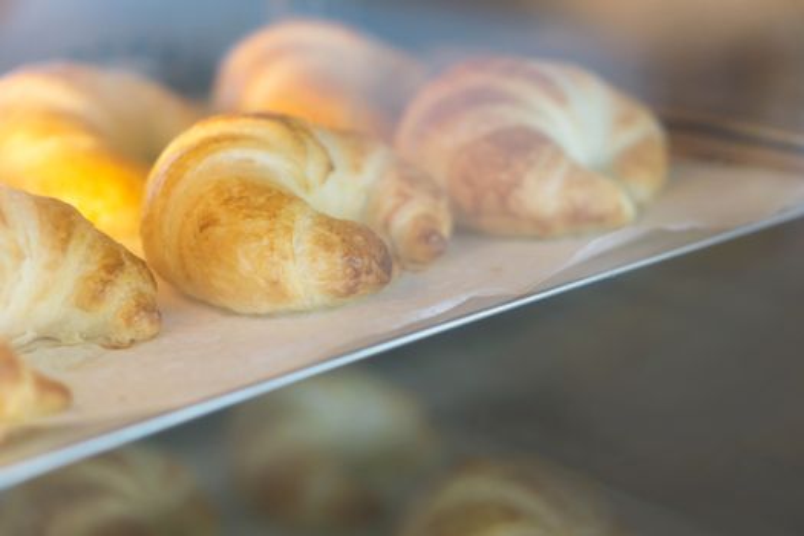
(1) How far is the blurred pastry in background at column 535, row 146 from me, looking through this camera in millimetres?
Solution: 655 mm.
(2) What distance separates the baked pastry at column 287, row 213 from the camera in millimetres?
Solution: 558 mm.
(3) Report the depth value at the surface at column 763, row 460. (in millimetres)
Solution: 552 mm.
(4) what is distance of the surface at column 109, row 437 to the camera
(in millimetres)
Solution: 470 mm.
